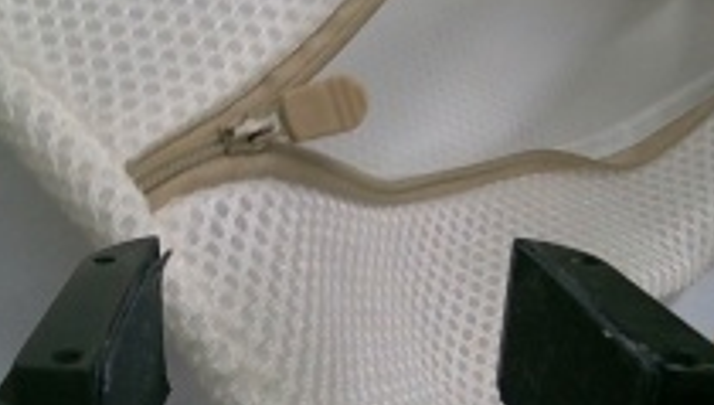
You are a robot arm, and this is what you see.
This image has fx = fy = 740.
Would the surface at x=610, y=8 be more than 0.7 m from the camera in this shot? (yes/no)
No
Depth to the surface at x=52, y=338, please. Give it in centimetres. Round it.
7 cm
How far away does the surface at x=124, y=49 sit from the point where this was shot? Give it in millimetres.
163 mm
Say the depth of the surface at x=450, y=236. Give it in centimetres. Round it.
20 cm
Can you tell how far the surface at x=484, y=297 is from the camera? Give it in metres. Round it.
0.19 m
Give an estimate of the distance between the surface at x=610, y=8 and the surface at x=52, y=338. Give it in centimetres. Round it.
27 cm
